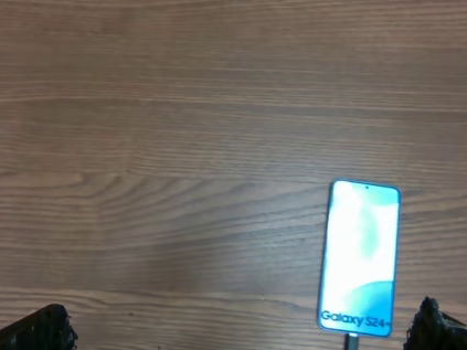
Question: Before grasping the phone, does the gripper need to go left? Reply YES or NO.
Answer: NO

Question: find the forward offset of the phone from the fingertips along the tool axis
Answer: approx. 22.6 centimeters

